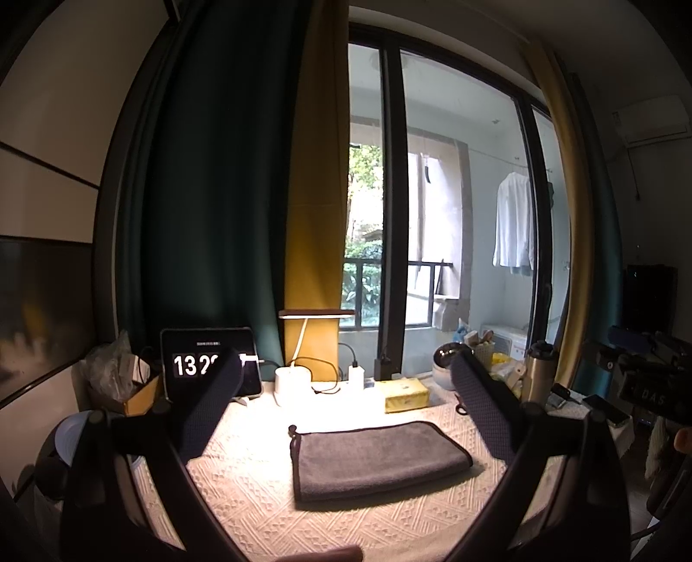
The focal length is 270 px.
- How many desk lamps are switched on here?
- One
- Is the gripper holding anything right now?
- No, it's empty
- What depth does the camera see point column 154, row 237 at? (in millimetres)
- Somewhere near 552 millimetres.
- For the log: distance between the grey towel at column 376, row 458 and point column 255, row 179? (in millimetres)
- About 646 millimetres.
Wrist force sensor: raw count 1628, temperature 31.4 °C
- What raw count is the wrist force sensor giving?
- 1628
- How far away does the grey towel at column 376, row 458 sit from the point where this was shot? (in millimetres)
- 393 millimetres, roughly.
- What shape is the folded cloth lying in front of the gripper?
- Roughly rectangular
- Report the depth value at point column 190, row 331. (in millimetres)
- Point column 190, row 331 sits about 571 millimetres away.
